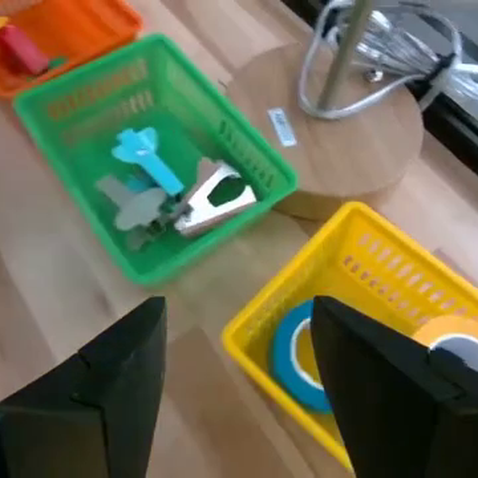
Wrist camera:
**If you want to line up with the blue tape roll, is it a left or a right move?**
right

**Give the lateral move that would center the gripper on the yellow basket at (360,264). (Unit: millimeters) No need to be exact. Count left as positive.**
-85

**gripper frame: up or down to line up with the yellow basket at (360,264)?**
down

